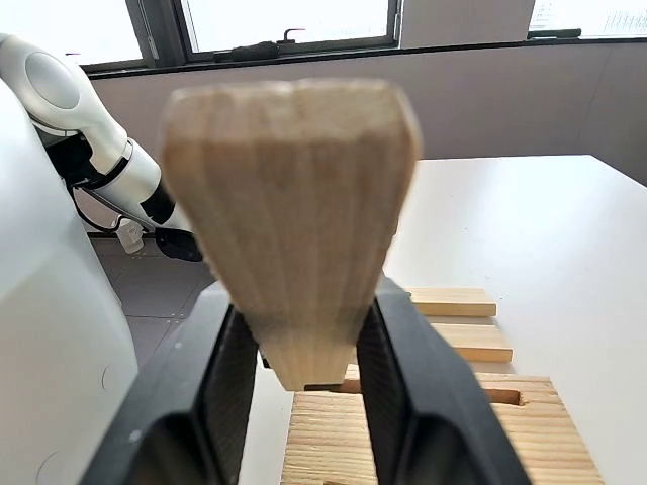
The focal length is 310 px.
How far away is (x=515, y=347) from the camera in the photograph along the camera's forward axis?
0.337m

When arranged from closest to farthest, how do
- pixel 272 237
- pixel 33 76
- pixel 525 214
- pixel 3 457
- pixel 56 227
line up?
pixel 272 237 < pixel 3 457 < pixel 56 227 < pixel 33 76 < pixel 525 214

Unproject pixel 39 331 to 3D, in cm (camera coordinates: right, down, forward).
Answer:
(-16.1, 4.2, 17.6)

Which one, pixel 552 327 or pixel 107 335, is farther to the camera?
pixel 552 327

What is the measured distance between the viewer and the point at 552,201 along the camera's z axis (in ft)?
1.902

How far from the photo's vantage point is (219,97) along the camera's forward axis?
46 millimetres

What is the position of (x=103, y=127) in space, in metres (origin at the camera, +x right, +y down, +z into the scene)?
(-0.233, -0.144, 0.334)

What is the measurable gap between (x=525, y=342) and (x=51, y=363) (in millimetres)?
422

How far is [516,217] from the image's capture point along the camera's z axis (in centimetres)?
54.3

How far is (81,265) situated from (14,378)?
3.12 inches

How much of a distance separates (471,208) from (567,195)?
0.195m

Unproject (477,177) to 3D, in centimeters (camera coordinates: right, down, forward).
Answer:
(35.9, -18.5, 69.0)

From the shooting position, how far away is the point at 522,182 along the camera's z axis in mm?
651

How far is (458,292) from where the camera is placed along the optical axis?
38.6 centimetres

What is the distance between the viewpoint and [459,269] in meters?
0.446

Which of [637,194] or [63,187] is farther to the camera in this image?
[637,194]

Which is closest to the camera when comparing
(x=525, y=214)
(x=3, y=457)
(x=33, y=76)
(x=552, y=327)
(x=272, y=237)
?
(x=272, y=237)

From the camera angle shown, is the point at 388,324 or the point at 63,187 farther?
the point at 63,187

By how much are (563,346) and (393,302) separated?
1.211 feet

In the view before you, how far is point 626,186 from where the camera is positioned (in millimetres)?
609

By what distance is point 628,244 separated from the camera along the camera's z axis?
18.21 inches

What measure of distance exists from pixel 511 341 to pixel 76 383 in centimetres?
39.9

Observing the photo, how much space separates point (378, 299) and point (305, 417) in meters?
0.237
